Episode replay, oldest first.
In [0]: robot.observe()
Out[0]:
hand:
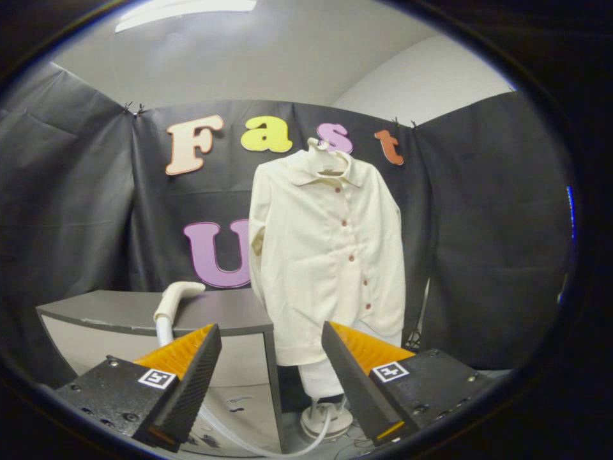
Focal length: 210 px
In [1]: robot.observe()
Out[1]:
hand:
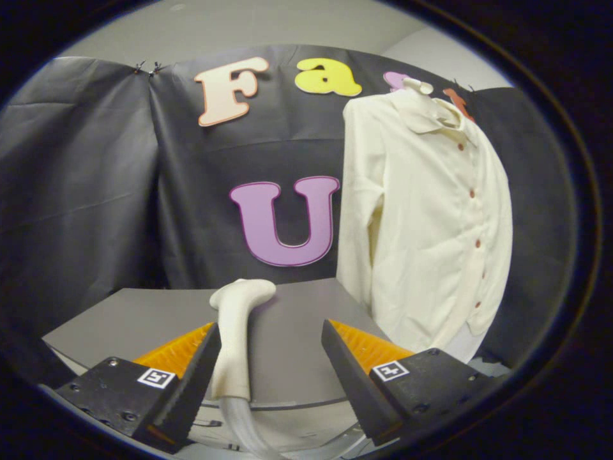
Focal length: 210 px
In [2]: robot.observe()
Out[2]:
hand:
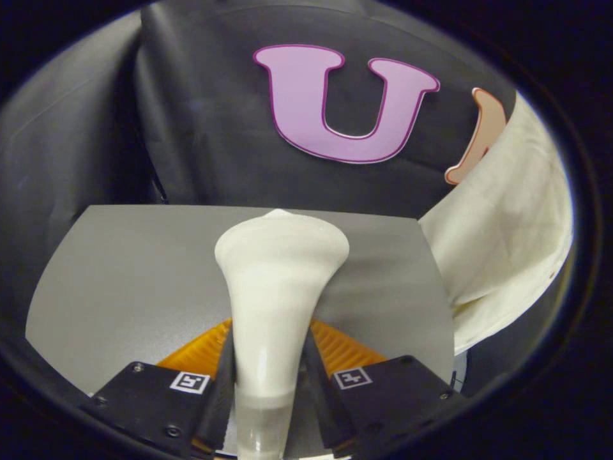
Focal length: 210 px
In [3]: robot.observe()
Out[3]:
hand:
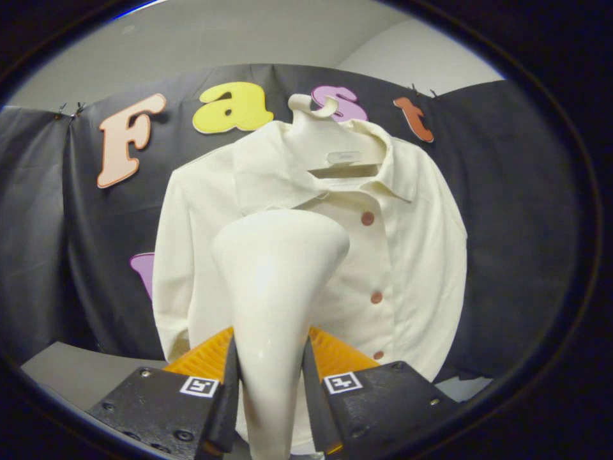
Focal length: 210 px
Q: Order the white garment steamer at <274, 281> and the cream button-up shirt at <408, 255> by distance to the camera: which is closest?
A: the white garment steamer
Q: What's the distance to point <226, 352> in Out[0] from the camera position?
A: 0.272 m
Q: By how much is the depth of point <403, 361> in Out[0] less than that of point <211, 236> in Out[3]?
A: 0.109 m
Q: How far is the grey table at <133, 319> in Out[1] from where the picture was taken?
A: 0.237 m
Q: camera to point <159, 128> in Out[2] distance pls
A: 0.322 m
